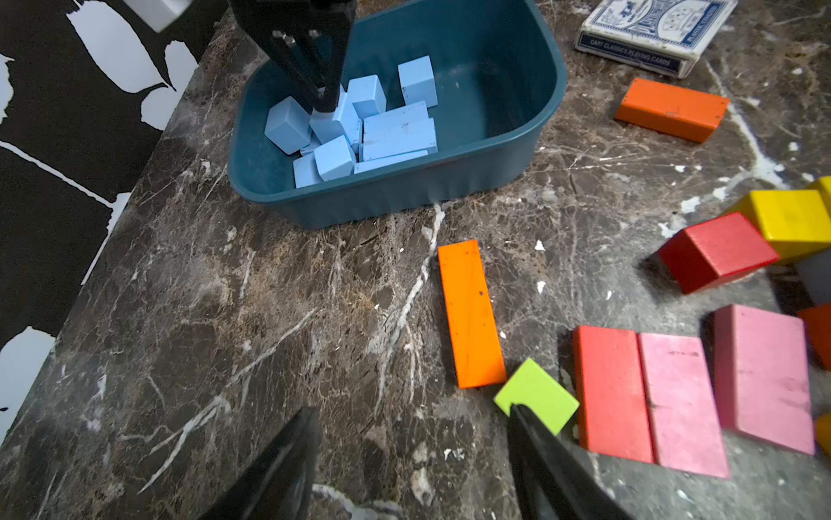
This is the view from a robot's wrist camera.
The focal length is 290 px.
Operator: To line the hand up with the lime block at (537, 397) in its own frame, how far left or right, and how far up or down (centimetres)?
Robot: 6.6 centimetres to the right; 4.2 centimetres down
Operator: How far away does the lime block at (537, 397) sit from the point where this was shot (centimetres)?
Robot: ~15.0 centimetres
